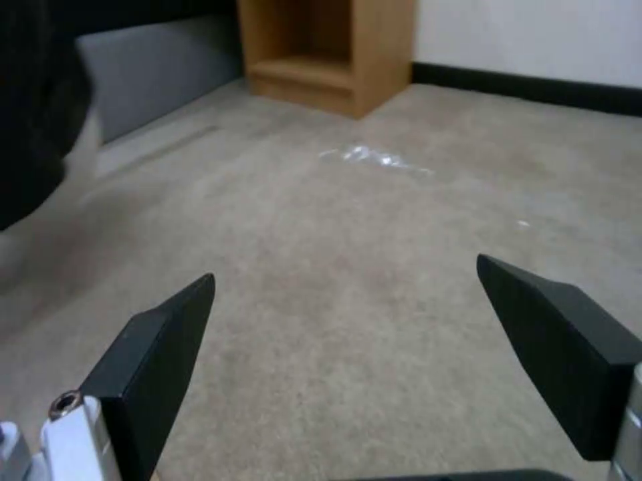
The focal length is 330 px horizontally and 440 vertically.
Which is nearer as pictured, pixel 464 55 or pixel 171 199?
pixel 171 199

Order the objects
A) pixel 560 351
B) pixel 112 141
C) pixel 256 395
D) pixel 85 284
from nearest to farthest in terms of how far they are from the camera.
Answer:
pixel 560 351
pixel 256 395
pixel 85 284
pixel 112 141

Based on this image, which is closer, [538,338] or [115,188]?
[538,338]

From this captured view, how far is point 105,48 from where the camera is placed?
2.458 ft

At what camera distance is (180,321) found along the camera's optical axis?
9.8 cm

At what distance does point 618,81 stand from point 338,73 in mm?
641

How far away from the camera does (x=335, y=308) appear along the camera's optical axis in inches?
15.15

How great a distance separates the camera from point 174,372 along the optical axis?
94 mm

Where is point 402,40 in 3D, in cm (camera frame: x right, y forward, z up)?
(22.4, 90.5, 40.7)

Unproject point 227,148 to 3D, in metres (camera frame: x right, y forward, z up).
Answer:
(-0.207, 0.732, 0.147)

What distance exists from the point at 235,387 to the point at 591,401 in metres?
0.29

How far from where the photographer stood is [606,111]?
2.505 ft

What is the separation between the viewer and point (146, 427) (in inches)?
3.14

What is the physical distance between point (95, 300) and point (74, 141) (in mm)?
159

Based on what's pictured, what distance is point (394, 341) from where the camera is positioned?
1.139 feet

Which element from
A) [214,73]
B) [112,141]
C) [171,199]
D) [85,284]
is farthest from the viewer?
[214,73]

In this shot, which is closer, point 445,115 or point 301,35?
point 445,115

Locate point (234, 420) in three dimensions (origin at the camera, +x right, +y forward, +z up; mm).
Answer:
(-78, 295, -124)

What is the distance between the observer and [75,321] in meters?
0.39

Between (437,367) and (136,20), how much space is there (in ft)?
2.92

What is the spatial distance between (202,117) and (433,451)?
32.98 inches

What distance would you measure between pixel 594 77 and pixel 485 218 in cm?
53.6

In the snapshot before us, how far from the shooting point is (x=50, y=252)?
494 millimetres
